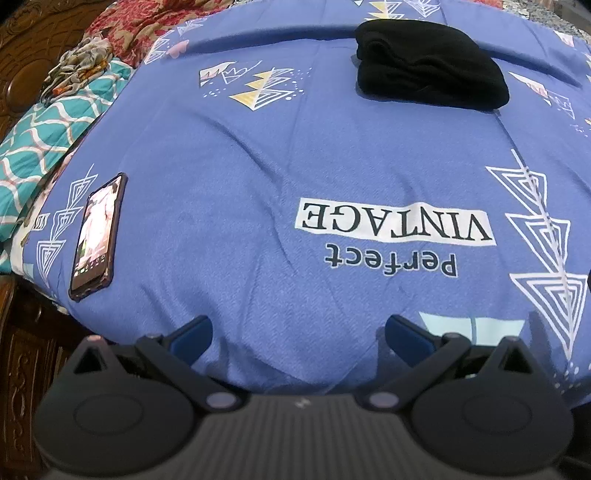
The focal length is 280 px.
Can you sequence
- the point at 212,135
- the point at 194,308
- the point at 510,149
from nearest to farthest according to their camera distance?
1. the point at 194,308
2. the point at 510,149
3. the point at 212,135

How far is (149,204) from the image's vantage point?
0.869 feet

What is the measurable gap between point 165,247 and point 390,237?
0.190m

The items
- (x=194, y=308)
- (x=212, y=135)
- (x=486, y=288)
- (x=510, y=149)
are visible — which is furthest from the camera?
(x=212, y=135)

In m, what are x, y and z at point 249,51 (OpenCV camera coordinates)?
(-0.104, -0.399, 0.425)

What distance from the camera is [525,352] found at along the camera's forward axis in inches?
2.74

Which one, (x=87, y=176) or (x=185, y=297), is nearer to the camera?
(x=185, y=297)

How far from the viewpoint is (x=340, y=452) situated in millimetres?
44

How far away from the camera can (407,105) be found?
0.272m

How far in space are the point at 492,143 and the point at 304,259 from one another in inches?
9.35

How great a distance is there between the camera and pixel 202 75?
15.94 inches

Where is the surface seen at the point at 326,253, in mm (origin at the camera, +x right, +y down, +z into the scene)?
(17, -2, 196)

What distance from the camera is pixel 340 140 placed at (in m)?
0.256

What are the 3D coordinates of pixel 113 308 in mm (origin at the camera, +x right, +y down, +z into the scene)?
(-172, 47, 208)

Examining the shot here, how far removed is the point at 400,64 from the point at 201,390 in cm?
35.9

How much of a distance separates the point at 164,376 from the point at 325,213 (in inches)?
6.73

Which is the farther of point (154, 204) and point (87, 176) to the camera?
point (87, 176)

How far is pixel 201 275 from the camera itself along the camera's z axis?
0.670 feet

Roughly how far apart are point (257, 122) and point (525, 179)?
29.7 centimetres

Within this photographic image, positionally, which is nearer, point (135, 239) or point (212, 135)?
point (135, 239)

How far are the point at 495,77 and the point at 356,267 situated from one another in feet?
1.004

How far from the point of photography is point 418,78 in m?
0.259

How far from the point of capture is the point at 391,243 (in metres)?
0.192
